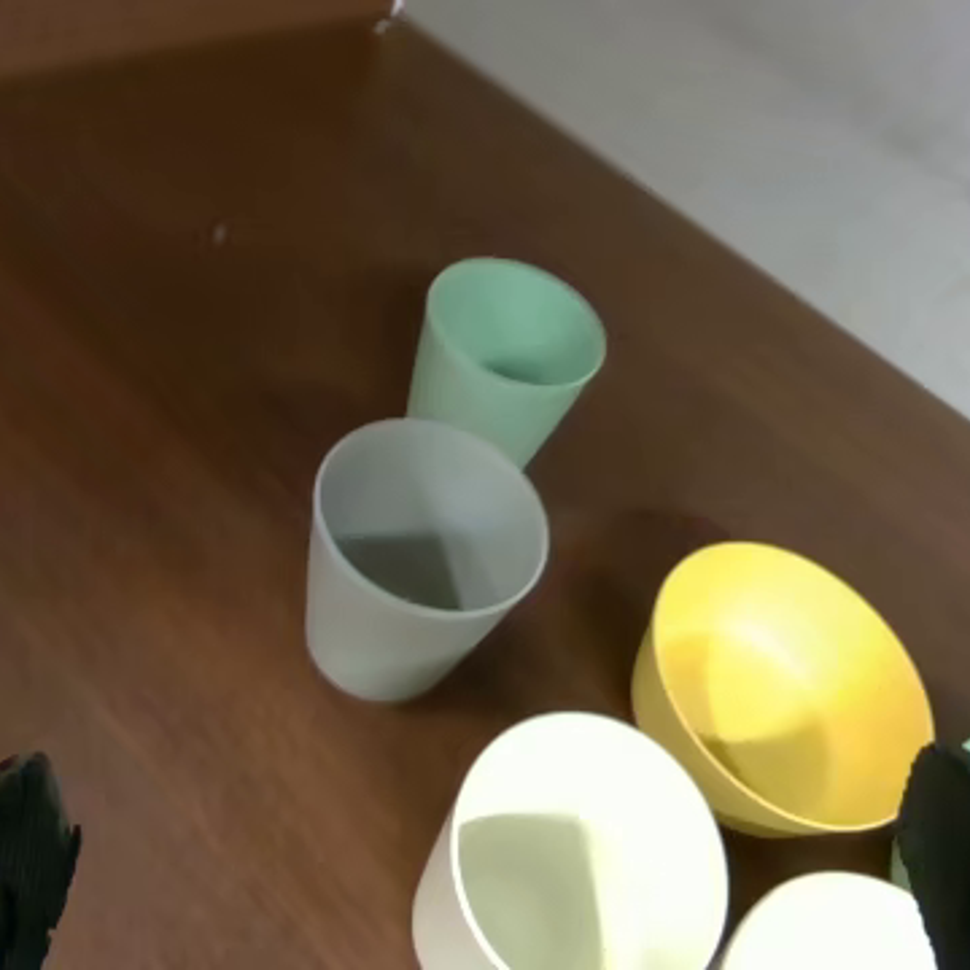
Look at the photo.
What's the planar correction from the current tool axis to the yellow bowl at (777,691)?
Move the gripper 0.123 meters to the right and 0.176 meters down.

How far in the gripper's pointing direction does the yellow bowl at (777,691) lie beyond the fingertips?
0.234 meters along the approach axis.

